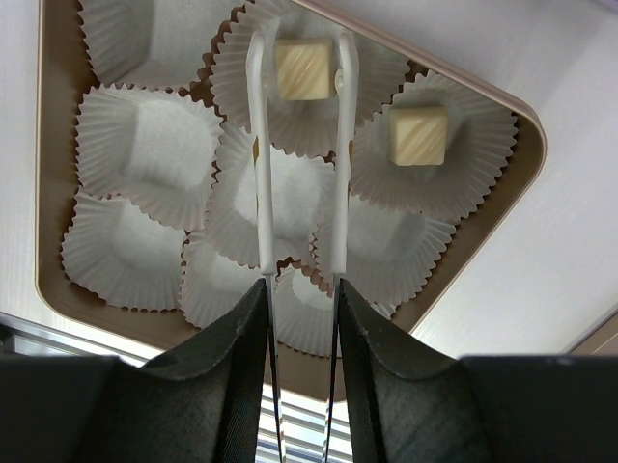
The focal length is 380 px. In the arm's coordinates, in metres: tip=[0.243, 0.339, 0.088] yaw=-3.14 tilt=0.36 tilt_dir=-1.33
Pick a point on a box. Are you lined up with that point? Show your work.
Box: at (65, 74)
Spot straight below the gripper: (314, 206)
Gap right in the picture ≈ -0.099 m
Gap up in the picture ≈ 0.073 m
Picture right, in the arm's axes = (cos(yaw), sin(yaw)) = (cos(-3.14), sin(-3.14)) = (-1.000, -0.002)
Picture up, in the arm's axes = (-sin(yaw), cos(yaw)) = (0.002, -1.000)
Move = gap right × picture right + gap up × picture up = -0.099 × (-1.000, -0.002) + 0.073 × (0.002, -1.000) = (0.099, -0.073) m
Target = tip + move = (0.243, 0.339) + (0.099, -0.073) = (0.342, 0.266) m
Distance to move = √(0.099² + (-0.073)²) = 0.123 m
Lined up (within 0.02 m)? 0.123 ≥ 0.02, so no
